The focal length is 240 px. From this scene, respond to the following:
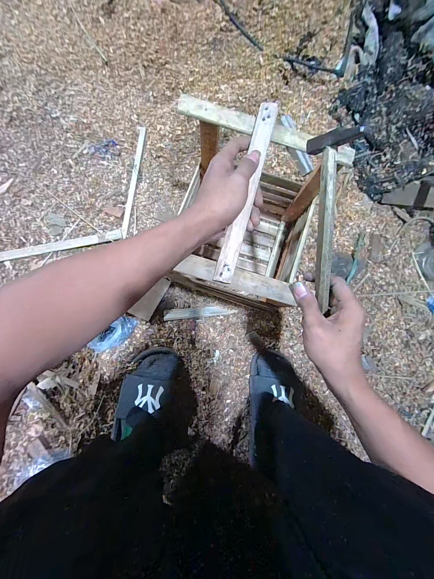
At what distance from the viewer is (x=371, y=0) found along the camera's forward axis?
0.535 meters

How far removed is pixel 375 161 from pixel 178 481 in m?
0.879

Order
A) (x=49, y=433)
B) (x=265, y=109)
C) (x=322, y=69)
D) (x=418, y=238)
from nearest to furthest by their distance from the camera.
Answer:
(x=265, y=109), (x=49, y=433), (x=322, y=69), (x=418, y=238)

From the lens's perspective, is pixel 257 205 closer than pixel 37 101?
Yes

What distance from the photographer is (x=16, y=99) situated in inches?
21.94

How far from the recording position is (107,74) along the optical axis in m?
0.585

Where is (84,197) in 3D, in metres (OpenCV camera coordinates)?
(-0.313, -0.218, 0.556)

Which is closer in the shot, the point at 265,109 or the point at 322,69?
the point at 265,109

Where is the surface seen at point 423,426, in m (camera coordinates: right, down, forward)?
(0.509, 0.338, 0.579)

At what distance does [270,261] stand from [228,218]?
313 mm

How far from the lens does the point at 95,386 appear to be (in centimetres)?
48.7

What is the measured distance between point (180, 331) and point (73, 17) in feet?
2.726

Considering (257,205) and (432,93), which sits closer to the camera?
(257,205)

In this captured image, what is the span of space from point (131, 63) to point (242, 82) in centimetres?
27.4

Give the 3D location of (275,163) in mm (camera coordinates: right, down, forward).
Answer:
(149, -320, 595)

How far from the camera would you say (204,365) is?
1.785 feet

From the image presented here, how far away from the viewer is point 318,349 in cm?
28.2

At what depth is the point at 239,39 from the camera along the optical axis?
0.528 meters

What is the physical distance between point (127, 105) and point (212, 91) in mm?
217

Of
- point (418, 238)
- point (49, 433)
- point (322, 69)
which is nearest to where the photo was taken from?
point (49, 433)

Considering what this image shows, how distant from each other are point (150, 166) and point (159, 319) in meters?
0.372

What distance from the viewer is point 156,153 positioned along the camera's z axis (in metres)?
0.564

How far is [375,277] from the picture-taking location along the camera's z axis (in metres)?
0.615
